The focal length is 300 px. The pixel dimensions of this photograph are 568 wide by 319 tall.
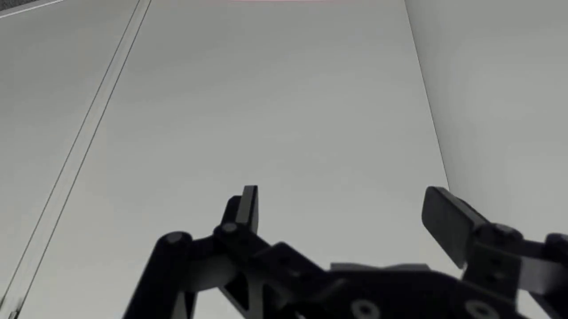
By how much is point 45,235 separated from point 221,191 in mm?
342

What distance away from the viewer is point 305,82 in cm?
53.9

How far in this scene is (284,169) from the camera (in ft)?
1.515

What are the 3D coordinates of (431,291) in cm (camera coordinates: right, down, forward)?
(4.0, 3.5, 8.0)

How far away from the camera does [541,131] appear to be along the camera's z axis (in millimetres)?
389

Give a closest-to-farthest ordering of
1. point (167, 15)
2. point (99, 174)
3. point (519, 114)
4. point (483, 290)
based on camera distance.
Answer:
1. point (483, 290)
2. point (519, 114)
3. point (99, 174)
4. point (167, 15)

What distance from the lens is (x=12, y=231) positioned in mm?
566

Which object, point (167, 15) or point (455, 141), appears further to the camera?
point (167, 15)

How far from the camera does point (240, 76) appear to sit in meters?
0.595

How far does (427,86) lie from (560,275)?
42.1 centimetres

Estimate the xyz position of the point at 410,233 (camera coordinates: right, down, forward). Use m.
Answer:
(0.159, 0.090, 0.369)

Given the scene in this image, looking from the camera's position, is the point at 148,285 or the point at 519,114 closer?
the point at 148,285

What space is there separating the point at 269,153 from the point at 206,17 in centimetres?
44.5

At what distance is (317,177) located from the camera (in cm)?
43.9

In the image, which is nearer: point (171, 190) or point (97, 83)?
point (171, 190)

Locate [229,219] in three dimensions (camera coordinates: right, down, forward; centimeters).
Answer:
(-2.1, 2.5, 12.6)

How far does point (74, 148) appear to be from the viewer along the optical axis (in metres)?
0.634

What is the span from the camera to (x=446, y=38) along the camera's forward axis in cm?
50.3

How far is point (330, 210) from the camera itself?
0.408 metres

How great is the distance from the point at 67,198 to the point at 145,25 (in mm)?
489

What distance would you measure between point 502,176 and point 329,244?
22.9 cm

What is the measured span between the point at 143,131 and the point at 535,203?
62.1 cm

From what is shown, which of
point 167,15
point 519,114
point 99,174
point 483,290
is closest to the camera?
point 483,290
